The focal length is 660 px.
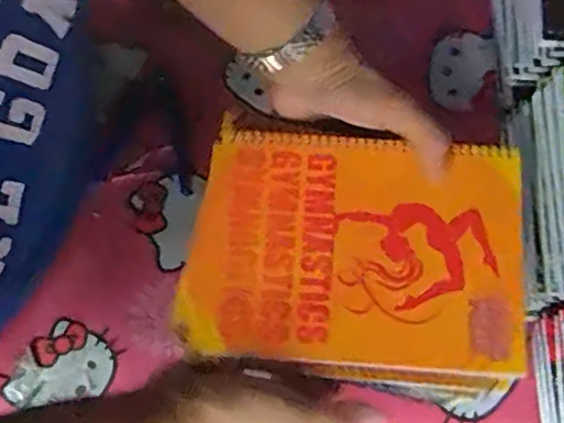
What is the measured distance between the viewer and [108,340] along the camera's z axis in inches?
20.27

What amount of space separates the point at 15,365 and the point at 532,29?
46.8 centimetres

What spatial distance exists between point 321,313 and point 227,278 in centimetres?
6.4

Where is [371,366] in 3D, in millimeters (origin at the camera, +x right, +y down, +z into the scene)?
(54, 94, 399)

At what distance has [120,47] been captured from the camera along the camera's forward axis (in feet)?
1.921

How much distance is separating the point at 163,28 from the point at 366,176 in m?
0.264

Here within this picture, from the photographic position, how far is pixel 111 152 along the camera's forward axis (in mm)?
578

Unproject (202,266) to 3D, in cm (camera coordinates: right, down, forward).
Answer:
(-5.1, 3.5, 42.1)

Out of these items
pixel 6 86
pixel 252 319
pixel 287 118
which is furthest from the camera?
pixel 287 118

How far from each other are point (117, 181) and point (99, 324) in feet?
0.387

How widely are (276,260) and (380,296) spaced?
0.070m

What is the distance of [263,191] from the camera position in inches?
17.02

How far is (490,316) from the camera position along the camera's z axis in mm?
406

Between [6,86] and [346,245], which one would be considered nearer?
[6,86]

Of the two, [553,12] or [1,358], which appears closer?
[553,12]

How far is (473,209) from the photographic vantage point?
0.423 m

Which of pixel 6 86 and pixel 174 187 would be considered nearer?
pixel 6 86

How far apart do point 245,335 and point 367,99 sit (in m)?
0.166

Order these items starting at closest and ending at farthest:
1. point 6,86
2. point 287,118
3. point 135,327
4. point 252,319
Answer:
point 6,86 < point 252,319 < point 287,118 < point 135,327

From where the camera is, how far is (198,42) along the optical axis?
1.925 ft

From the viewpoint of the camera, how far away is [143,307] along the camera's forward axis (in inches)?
20.53

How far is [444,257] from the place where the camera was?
1.372ft

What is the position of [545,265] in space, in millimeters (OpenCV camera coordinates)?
(181, 37, 449)
